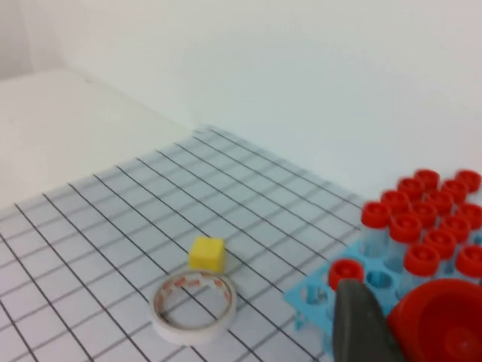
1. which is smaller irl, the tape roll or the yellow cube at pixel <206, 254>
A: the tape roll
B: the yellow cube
B: the yellow cube
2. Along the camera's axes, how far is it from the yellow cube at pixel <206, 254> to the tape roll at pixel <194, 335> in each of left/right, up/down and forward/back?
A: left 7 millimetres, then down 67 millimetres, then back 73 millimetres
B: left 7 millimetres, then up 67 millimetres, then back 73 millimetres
A: left 7 millimetres, then down 67 millimetres, then back 73 millimetres
